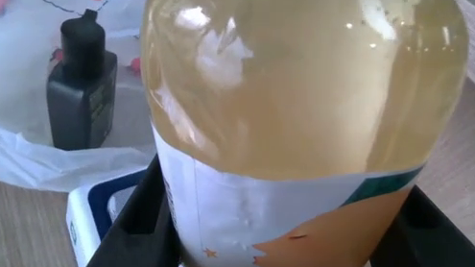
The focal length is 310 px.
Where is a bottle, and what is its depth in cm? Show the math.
Location: (82, 76)
Endpoints: (48, 77), (115, 83)
Apparent size = √((115 - 48)² + (83 - 77)²) = 67 px
Real size ≈ 5.6 cm
Distance = focal length × real size / apparent size = 310 × 5.6 / 67 = 25.9 cm
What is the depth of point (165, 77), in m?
0.066
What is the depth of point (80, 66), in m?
0.250
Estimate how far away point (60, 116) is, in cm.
28.1
